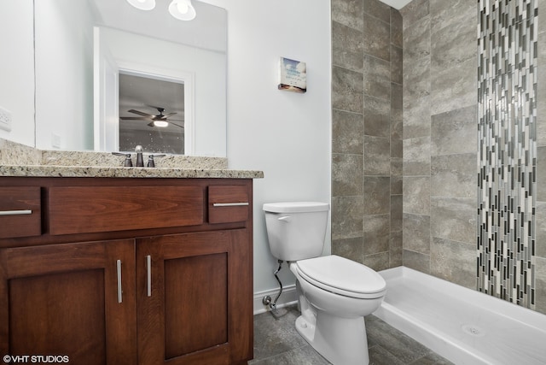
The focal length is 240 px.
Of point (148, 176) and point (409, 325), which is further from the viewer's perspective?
point (409, 325)

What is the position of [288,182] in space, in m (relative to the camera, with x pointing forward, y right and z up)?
(1.79, 0.12, 0.00)

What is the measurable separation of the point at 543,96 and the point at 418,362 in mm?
1706

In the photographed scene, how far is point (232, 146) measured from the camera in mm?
1615

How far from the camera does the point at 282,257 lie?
155 cm

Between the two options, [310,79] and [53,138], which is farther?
[310,79]

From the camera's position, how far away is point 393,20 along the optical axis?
224 cm

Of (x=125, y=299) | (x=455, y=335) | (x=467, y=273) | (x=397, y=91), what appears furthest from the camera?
(x=397, y=91)

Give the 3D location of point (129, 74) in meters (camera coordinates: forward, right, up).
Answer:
(1.39, -0.82, 0.61)

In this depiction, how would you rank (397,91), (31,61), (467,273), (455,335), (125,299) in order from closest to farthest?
(125,299), (31,61), (455,335), (467,273), (397,91)

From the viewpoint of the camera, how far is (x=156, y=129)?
1.44 m

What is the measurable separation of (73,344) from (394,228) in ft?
7.55

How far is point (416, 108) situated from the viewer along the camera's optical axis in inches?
85.9

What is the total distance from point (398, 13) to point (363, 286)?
2.49 m

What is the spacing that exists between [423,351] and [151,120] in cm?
198

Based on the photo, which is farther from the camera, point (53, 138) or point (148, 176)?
point (53, 138)

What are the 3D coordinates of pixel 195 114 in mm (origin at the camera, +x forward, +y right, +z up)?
(1533, -484, 423)

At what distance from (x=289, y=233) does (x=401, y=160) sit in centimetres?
145

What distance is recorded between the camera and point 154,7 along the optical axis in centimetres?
144

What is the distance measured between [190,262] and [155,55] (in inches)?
48.3

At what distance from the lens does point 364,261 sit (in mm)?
2086

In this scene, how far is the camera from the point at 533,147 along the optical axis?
4.93 feet

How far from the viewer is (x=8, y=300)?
2.33 ft
